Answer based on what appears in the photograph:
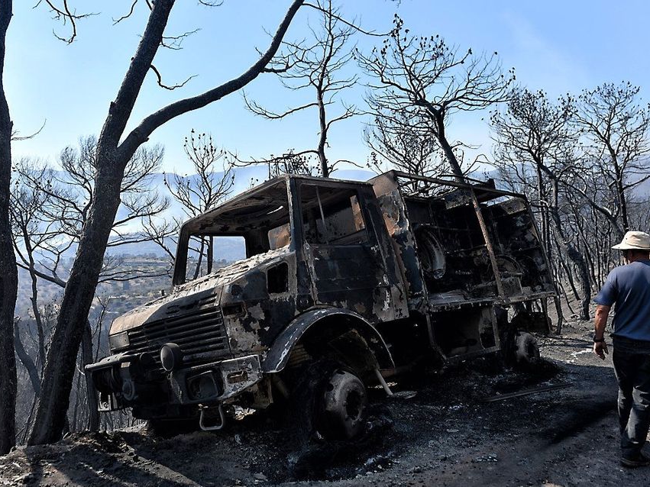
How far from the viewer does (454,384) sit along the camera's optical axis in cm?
708

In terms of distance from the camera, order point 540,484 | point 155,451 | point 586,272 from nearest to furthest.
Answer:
point 540,484 < point 155,451 < point 586,272

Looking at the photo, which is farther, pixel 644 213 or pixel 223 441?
pixel 644 213

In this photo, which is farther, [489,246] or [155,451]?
[489,246]

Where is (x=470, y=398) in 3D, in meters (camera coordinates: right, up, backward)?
(1.86, -1.98, -6.55)

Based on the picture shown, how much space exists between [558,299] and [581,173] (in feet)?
35.8

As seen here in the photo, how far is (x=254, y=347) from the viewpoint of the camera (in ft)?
14.2

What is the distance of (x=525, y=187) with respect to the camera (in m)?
25.3

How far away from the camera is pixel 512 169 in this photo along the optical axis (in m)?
22.3

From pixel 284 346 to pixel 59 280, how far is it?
1326 cm

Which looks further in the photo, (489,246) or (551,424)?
(489,246)

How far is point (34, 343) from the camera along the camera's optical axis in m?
42.6

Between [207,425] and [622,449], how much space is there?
3.77 metres

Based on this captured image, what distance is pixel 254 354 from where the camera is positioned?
425cm

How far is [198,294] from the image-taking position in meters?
4.50

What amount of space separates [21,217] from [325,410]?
17316mm

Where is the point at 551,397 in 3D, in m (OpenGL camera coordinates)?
(2.84, -1.93, -6.39)

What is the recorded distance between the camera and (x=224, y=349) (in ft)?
14.0

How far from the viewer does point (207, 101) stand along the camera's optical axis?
7.15m

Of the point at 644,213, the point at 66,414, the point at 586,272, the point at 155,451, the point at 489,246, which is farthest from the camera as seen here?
the point at 644,213

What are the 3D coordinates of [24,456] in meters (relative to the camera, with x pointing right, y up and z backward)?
(-2.78, -1.98, -4.79)

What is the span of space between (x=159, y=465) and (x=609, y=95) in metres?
20.1

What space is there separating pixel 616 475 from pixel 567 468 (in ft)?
1.15
